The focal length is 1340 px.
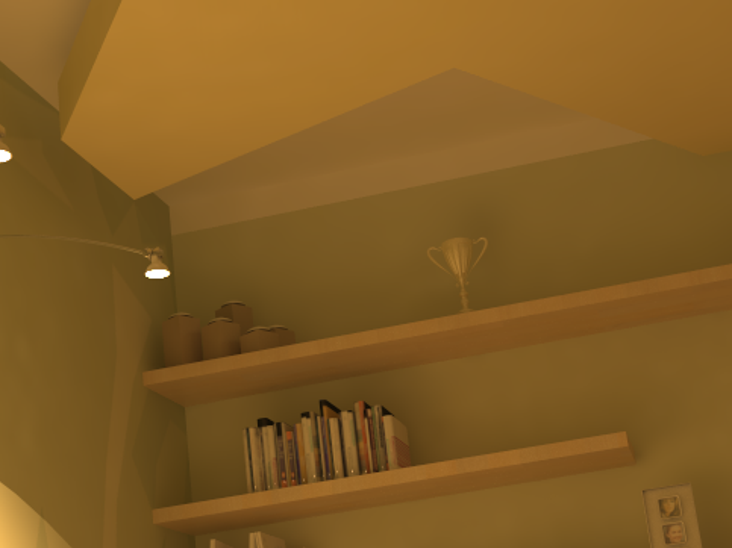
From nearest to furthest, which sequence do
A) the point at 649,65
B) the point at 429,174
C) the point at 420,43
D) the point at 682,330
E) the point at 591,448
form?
the point at 420,43 < the point at 649,65 < the point at 591,448 < the point at 682,330 < the point at 429,174

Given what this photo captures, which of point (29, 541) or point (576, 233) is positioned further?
point (576, 233)

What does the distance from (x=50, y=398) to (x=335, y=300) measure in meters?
1.08

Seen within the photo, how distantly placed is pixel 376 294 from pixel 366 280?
0.06 m

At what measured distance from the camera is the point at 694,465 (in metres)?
3.68

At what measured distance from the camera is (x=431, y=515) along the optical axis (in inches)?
151

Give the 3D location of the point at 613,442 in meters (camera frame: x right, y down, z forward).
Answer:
(0.65, 0.44, 3.46)

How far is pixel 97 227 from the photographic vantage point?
3786 mm

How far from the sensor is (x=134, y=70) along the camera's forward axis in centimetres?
302

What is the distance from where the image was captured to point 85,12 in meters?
3.26

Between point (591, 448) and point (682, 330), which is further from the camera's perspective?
point (682, 330)

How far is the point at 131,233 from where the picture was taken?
4010 mm

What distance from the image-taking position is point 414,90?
12.4 feet

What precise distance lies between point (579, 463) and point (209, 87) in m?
1.41

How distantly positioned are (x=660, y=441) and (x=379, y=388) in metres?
0.84

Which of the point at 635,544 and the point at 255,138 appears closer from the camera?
the point at 255,138

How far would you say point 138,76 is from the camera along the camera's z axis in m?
3.05

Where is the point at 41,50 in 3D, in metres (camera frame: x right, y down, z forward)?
(-0.79, -0.54, 3.39)

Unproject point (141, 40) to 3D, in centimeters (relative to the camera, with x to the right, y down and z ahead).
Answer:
(-47, -49, 291)

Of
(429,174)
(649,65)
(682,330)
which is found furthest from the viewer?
(429,174)

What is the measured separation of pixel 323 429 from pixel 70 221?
0.88m

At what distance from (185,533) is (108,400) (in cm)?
56

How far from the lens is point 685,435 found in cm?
372
